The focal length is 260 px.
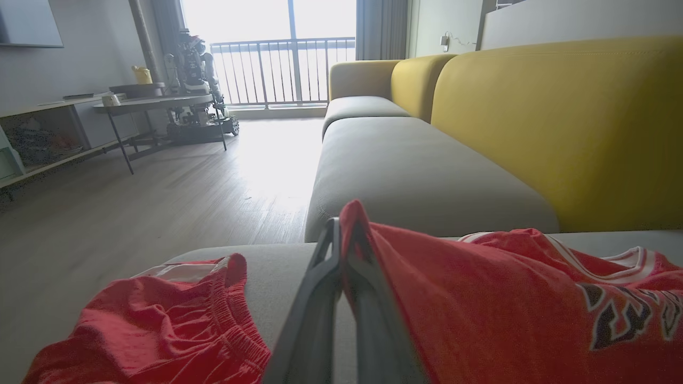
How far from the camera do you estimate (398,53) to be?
311.5 cm

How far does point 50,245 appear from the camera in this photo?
3.555 ft

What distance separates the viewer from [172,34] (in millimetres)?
2901

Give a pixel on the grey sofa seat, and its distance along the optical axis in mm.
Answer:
[271, 266], 358 mm

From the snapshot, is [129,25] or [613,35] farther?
[129,25]

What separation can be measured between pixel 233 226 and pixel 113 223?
0.636 m

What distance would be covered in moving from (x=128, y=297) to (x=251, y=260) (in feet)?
0.480

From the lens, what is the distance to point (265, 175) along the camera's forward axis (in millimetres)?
1703

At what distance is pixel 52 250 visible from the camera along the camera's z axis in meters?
1.050

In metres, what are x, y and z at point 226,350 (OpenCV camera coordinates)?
(-0.097, 0.143, 0.221)

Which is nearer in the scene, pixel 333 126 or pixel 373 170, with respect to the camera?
pixel 373 170

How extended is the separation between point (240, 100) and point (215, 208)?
262.5cm

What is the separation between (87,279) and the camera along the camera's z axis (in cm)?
89.3

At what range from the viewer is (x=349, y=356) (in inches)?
9.17

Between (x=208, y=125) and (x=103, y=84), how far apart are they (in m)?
0.934

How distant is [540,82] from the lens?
658mm

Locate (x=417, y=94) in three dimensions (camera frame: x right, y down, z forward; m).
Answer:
(0.488, -0.568, 1.647)

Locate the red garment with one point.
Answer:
(479, 298)
